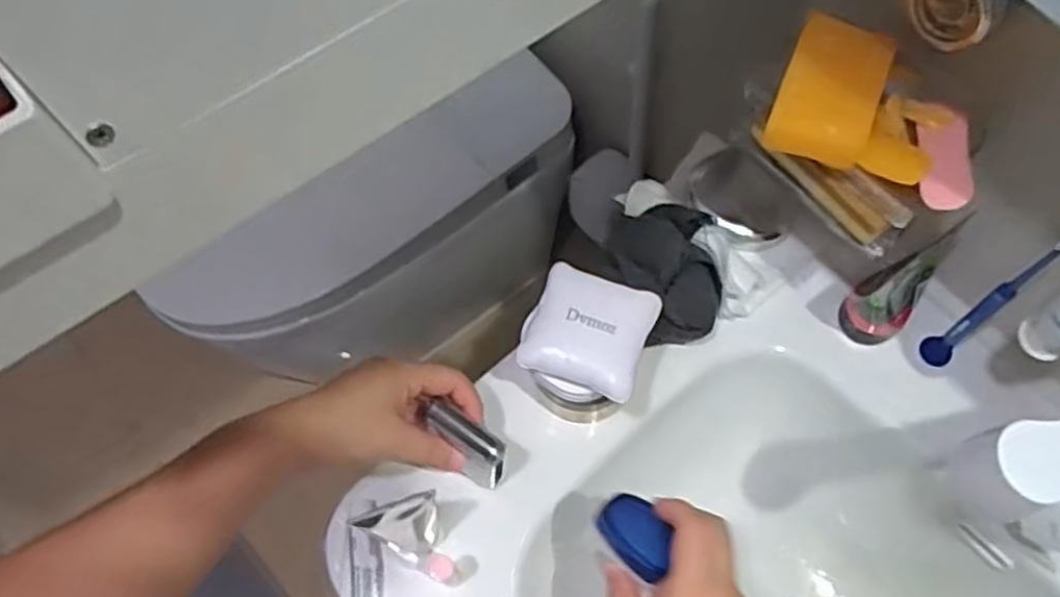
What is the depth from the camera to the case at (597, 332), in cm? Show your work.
Opposite edges: (604, 278), (561, 399)
Actual span parallel to the image plane ≈ 8.6 cm
Apparent span = √((604 − 561)² + (399 − 278)²) = 128 px
Focal length ≈ 780 px
Depth = focal length × actual span / apparent span = 780 × 8.6 / 128 = 52.4 cm
